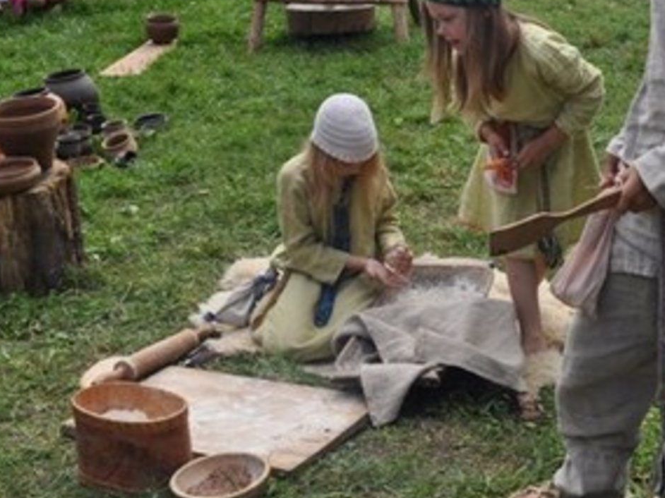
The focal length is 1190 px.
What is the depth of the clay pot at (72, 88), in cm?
764.8
